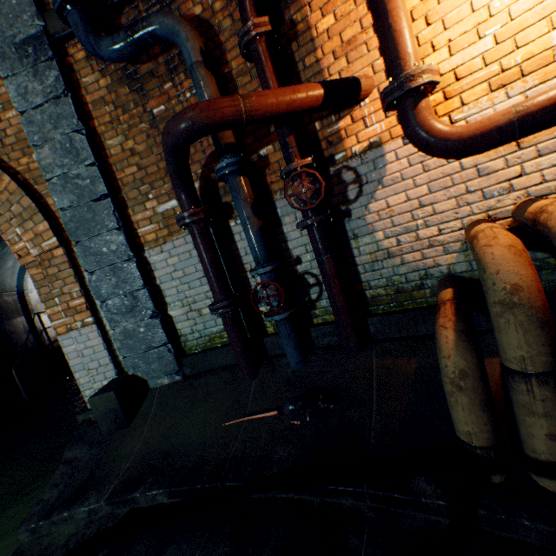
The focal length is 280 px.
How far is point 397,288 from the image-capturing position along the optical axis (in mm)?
2732

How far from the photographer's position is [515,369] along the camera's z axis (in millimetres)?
1330

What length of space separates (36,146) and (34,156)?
26cm

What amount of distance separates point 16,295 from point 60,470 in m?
9.75

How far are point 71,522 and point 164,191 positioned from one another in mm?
3304

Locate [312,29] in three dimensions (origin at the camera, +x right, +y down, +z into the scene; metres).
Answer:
(0.31, -2.23, 2.49)

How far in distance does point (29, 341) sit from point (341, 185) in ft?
39.5

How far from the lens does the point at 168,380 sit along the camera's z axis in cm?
355

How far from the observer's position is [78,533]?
225 centimetres

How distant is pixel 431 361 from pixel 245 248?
7.14ft

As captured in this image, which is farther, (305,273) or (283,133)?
(305,273)

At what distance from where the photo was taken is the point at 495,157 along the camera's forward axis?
210 cm

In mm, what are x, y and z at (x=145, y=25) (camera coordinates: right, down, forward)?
(-1249, -2379, 2621)

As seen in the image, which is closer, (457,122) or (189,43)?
(457,122)

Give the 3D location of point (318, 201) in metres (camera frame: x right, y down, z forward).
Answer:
(0.33, -0.63, 2.29)

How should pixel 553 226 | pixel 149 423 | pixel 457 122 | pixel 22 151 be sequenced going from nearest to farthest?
pixel 553 226
pixel 457 122
pixel 149 423
pixel 22 151

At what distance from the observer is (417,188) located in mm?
2434

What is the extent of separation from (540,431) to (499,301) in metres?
0.66

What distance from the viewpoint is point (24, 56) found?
3094 millimetres

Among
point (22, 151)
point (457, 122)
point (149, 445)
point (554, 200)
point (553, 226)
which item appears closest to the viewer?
point (553, 226)

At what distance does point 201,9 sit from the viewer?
2836mm

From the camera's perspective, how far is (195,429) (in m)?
2.86

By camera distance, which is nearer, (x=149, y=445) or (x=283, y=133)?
(x=283, y=133)
